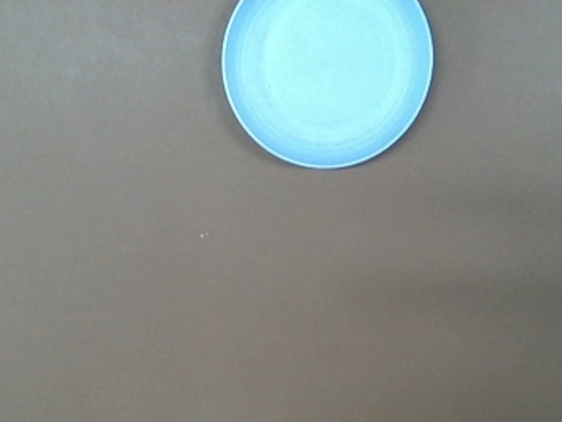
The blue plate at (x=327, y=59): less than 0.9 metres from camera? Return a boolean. True
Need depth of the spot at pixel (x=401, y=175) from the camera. About 0.628 metres.
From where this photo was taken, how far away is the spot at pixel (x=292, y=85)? About 0.610 metres.
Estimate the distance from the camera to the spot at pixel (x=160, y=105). About 0.625 metres.
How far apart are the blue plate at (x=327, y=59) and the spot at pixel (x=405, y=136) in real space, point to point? About 0.108 metres.
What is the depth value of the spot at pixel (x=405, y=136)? About 0.621 metres.
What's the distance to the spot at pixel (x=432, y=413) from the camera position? About 0.672 metres.
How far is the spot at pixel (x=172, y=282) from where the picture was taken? About 0.657 metres.
